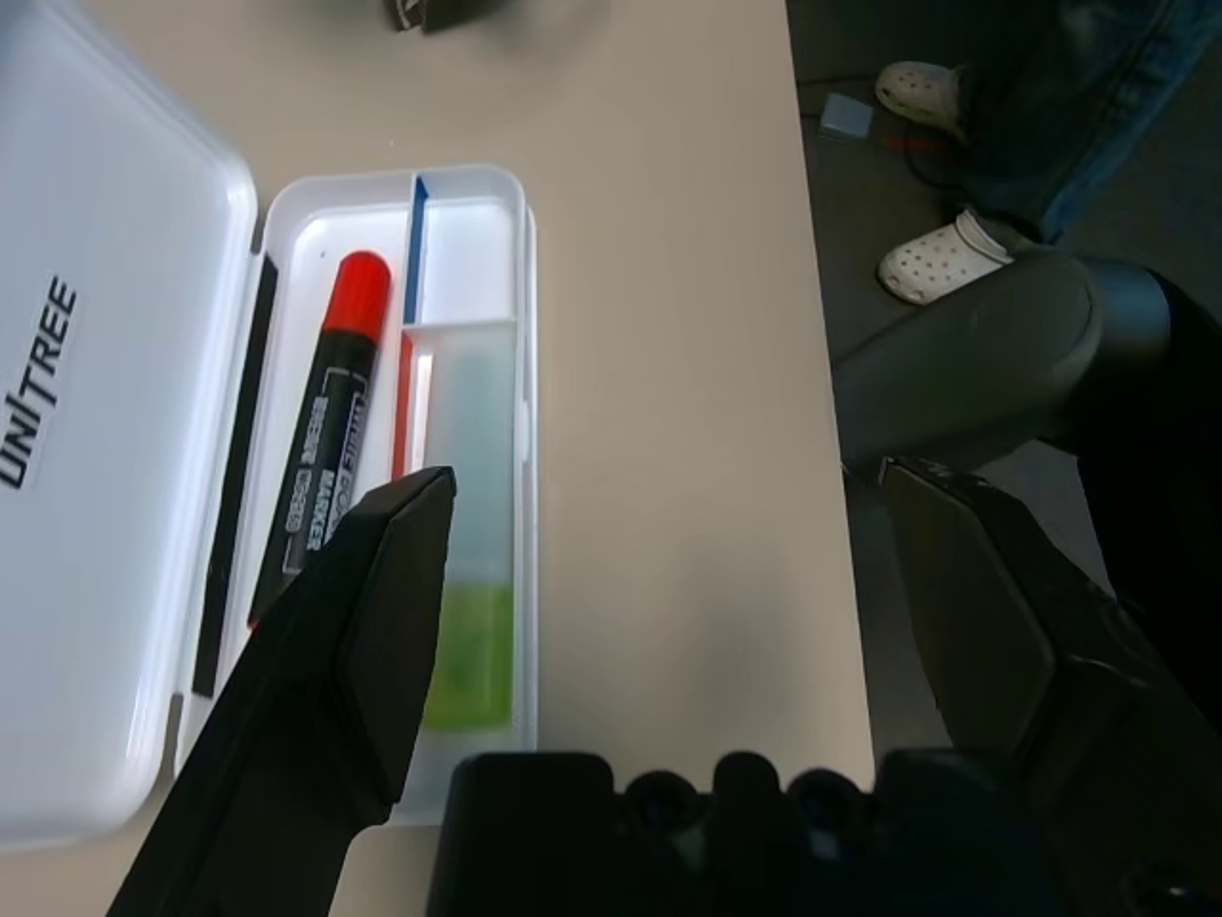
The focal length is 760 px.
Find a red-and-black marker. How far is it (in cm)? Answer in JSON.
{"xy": [319, 476], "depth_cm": 20.9}
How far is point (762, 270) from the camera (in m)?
0.249
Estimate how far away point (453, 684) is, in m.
0.190
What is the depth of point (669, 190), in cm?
26.4
